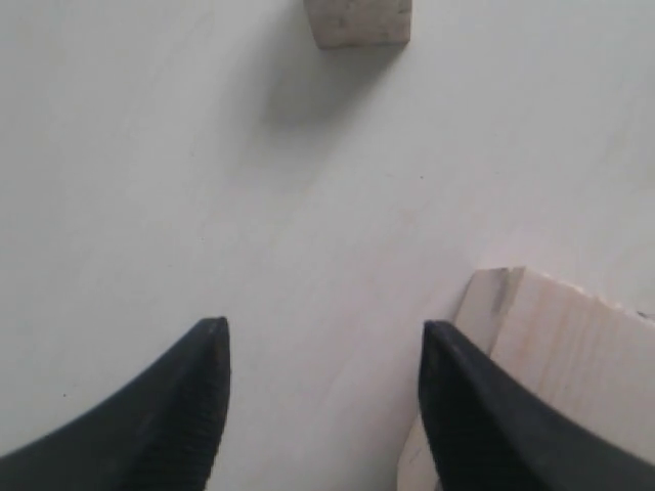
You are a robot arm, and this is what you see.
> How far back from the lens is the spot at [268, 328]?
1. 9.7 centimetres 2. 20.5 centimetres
2. 20.5 centimetres
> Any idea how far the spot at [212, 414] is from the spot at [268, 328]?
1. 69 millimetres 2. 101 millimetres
2. 101 millimetres
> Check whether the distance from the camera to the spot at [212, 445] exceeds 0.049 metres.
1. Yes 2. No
1. Yes
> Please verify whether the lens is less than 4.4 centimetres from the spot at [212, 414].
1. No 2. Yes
1. No
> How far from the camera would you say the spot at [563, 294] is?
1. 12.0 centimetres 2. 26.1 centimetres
1. 12.0 centimetres
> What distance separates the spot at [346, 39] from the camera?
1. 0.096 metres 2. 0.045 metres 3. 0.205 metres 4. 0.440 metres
3. 0.205 metres
